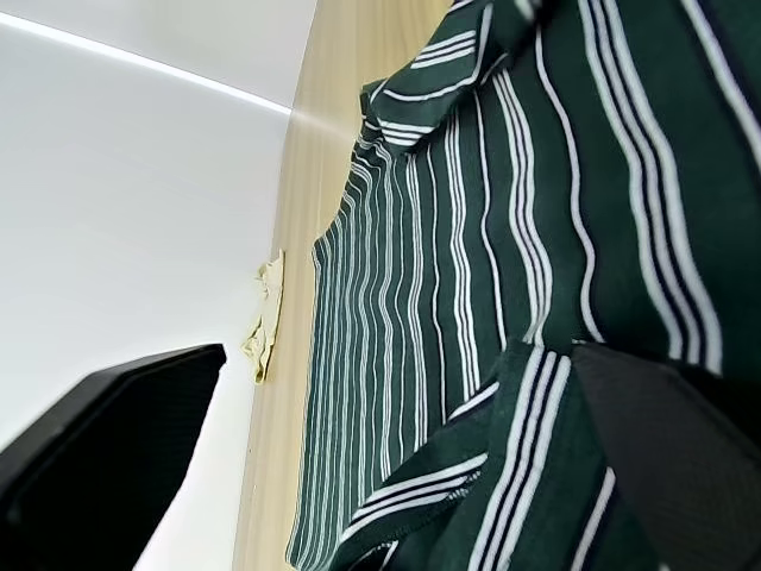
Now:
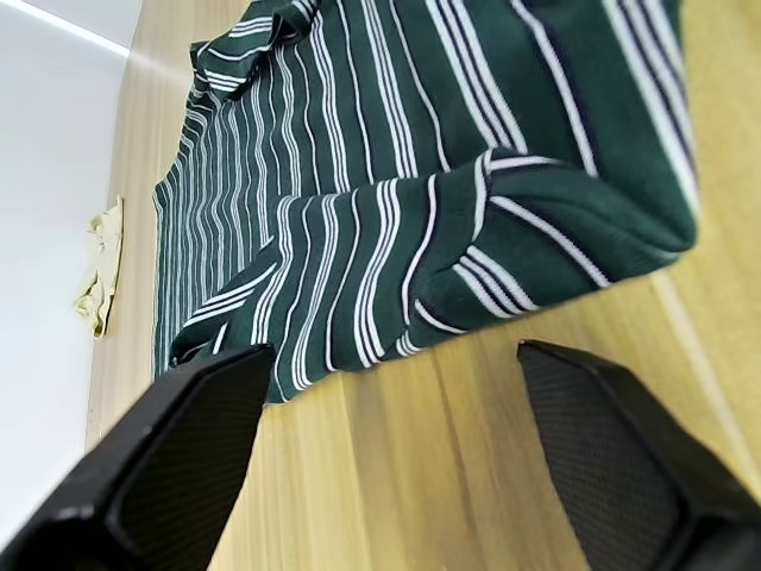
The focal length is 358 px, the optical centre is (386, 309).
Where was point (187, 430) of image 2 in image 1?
on the gripper
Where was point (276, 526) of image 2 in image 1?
out of view
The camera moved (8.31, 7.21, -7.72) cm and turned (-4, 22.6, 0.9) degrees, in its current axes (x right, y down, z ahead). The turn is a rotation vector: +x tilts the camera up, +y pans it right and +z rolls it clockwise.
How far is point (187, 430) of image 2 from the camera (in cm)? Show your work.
Match in image 1: it moves with the camera, so can't triangulate
Depth: about 6.2 cm
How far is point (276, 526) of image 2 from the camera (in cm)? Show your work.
Match in image 1: out of view, so can't triangulate
Depth: about 18.4 cm
